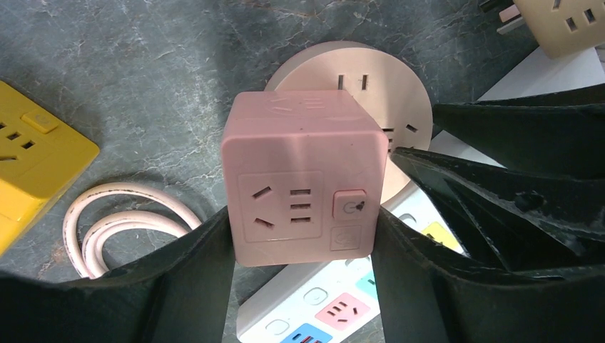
Estimate how far from the lens the round pink socket at [399, 93] is. Roughly is fine. roughly 16cm
How much farther off is the spot at pixel [35, 100] than the pink cube plug at [302, 186]? Roughly is fine. roughly 5cm
Does the spot at pixel [491, 185] or the spot at pixel [73, 97] sit farther from the camera? the spot at pixel [73, 97]
Compared with the spot at pixel [541, 312], is the spot at pixel [265, 256] closer to the camera? no
What's the range from the camera to the spot at pixel [250, 48]? Roughly is fine. roughly 17cm
How much distance lies between the round pink socket at [399, 93] and the pink cube plug at [302, 186], point to point? Roughly is fine. roughly 9cm
